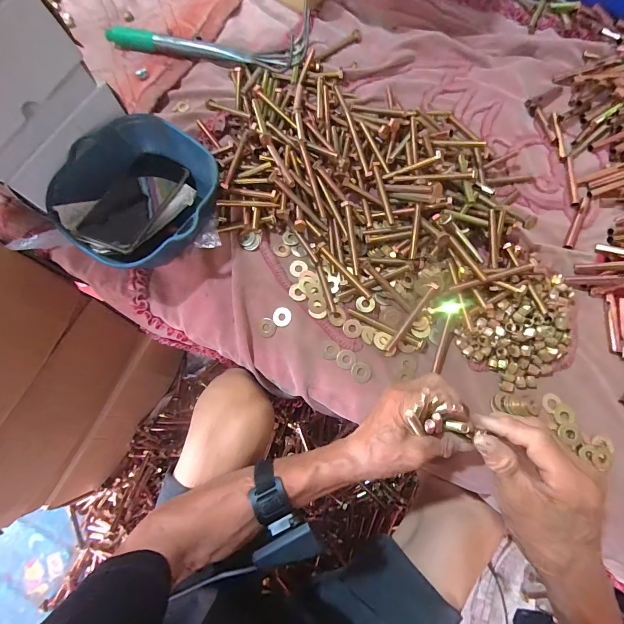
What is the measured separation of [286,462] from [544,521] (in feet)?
0.769

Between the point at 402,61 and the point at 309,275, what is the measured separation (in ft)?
1.341

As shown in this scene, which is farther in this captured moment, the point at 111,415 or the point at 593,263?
the point at 111,415

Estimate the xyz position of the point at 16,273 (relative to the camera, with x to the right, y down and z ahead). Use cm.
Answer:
(-37.0, -4.9, 41.3)

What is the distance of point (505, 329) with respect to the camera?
412 mm

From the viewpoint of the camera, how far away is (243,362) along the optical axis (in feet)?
1.395

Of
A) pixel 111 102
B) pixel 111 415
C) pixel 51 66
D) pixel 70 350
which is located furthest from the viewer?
pixel 111 415

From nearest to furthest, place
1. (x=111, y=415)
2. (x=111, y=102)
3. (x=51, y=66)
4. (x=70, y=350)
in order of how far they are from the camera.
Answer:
(x=51, y=66), (x=111, y=102), (x=70, y=350), (x=111, y=415)

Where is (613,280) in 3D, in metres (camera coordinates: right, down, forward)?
(0.395, -0.041, 0.432)

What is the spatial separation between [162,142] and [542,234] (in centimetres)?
54.8

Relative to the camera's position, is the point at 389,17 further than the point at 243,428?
Yes

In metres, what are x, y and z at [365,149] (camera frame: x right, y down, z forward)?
(0.080, -0.244, 0.494)

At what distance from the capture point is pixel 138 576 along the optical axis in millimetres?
279

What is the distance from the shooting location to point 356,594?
471 mm

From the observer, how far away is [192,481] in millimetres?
380

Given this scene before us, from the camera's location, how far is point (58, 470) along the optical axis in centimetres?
60.5

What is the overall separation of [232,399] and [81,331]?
1.093 ft

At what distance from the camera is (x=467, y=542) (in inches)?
17.17

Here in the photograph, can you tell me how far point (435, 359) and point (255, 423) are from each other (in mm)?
237

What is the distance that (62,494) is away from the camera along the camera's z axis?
648mm

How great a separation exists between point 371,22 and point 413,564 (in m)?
0.868

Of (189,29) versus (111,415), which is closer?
(189,29)

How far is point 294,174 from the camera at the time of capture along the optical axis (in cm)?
45.1
